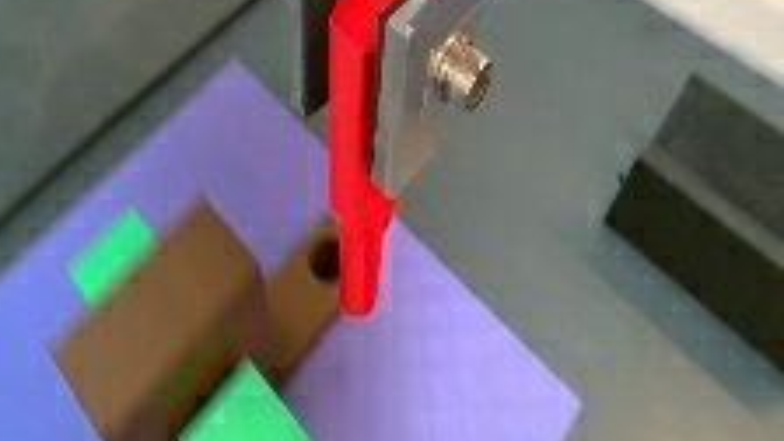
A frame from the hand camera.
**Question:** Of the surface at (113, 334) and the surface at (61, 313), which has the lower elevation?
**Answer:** The surface at (61, 313).

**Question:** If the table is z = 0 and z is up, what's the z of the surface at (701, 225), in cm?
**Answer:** 3.9 centimeters.

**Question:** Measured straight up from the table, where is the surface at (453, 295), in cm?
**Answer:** 5.4 centimeters.

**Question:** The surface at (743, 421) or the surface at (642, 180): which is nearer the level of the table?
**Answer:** The surface at (743, 421).

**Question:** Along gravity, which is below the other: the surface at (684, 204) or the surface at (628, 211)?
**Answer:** The surface at (628, 211).

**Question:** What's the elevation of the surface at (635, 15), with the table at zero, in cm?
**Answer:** 0.0 centimeters.

